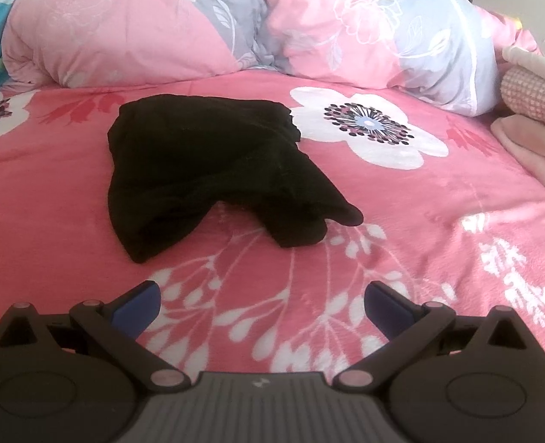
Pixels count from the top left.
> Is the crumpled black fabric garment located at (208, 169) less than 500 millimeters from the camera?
yes
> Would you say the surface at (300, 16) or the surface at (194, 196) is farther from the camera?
The farther one is the surface at (300, 16).
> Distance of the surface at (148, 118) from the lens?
Maybe 265 millimeters.
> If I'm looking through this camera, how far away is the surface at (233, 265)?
Close to 210 millimeters.
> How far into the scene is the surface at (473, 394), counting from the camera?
Its depth is about 46 millimeters.
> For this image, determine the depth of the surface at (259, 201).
Roughly 222 millimeters.
